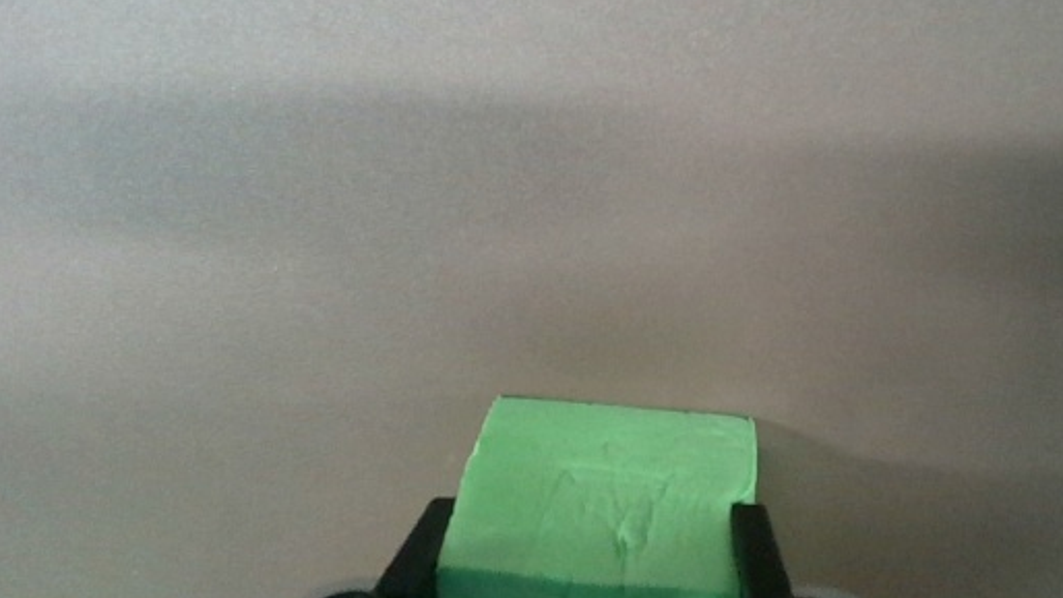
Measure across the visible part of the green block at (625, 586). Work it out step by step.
Actual size: about 4.9 cm
Endpoints: (439, 572), (738, 595)
Apparent size = sqrt((738 - 439)^2 + (595 - 572)^2) = 300 px
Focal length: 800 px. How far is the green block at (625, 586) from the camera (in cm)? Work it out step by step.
Distance from the camera = focal length * actual size / apparent size = 800 * 4.9 / 300 = 13.1 cm
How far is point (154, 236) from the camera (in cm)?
17.9
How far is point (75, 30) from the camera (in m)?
0.166
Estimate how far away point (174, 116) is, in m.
0.170
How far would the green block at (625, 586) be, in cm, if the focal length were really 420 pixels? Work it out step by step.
Distance from the camera = focal length * actual size / apparent size = 420 * 4.9 / 300 = 6.9 cm
